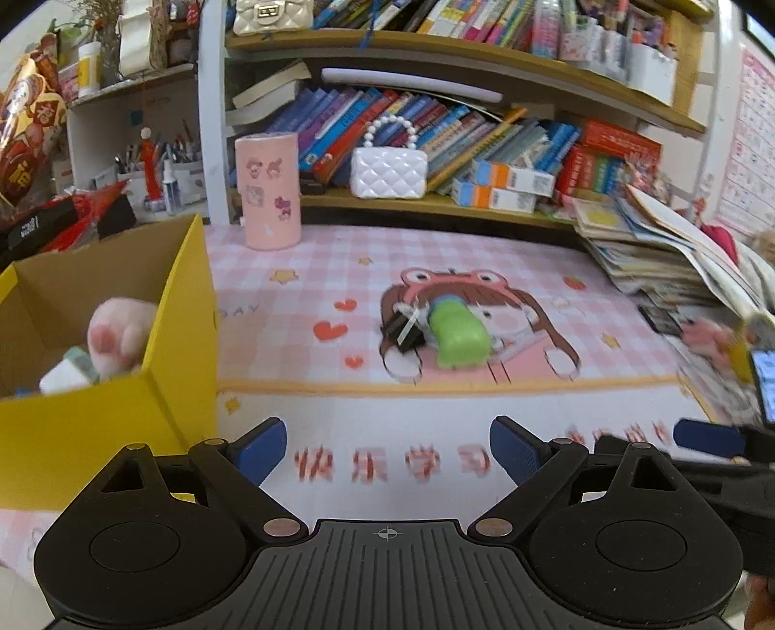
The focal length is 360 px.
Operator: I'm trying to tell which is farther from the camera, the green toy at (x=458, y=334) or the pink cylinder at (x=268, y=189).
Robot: the pink cylinder
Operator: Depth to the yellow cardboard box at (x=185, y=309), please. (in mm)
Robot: approx. 207 millimetres
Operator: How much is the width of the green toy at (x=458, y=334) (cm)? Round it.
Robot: approx. 5 centimetres
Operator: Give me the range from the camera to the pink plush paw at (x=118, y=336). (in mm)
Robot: approx. 219 millimetres
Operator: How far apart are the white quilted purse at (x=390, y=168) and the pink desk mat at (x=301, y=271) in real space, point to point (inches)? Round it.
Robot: approx. 10 inches
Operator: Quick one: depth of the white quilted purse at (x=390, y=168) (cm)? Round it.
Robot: approx. 55 centimetres
